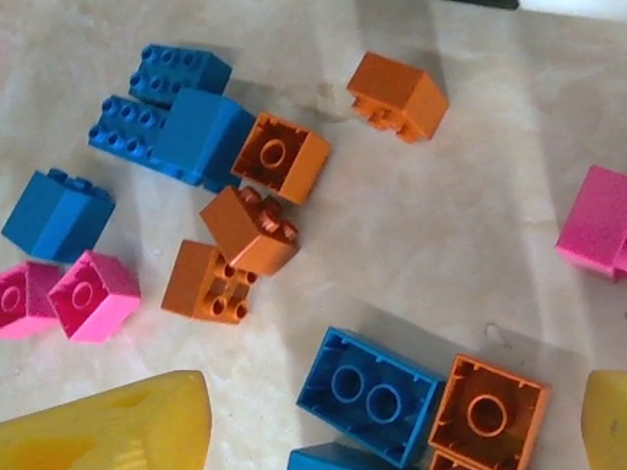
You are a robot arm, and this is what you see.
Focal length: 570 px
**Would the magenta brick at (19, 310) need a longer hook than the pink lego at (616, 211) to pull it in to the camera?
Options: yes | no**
yes

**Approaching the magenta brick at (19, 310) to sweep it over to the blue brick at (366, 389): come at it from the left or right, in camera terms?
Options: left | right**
left

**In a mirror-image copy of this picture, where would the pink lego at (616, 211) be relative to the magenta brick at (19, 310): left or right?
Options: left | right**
left

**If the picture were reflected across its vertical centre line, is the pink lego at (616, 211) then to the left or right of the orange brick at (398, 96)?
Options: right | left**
left

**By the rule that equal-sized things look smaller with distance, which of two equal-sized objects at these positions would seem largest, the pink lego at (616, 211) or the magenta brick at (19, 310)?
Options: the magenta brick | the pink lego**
the pink lego

